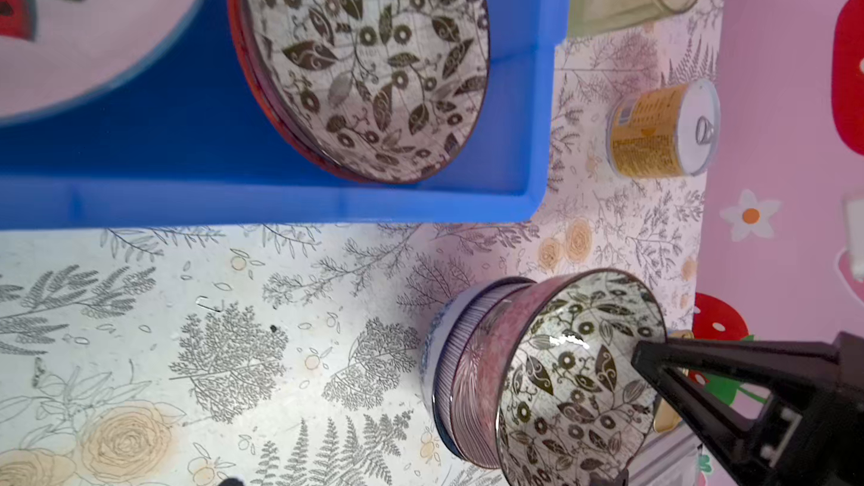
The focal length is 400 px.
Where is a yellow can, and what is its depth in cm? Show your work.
Position in the image: (664, 130)
Endpoints: (606, 133), (718, 126)
Size in the image = √((718 − 606)² + (133 − 126)²) = 112 px
Real size ≈ 9.7 cm
Distance from the camera = focal length × real size / size in the image = 400 × 9.7 / 112 = 34.6 cm
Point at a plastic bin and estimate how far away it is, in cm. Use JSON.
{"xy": [208, 194], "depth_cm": 12.0}
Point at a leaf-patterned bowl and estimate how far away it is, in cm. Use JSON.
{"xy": [363, 39], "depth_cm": 20.5}
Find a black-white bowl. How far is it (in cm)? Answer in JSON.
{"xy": [575, 386], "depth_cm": 25.3}
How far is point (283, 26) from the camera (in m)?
0.176
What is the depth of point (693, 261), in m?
0.508
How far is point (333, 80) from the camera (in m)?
0.199
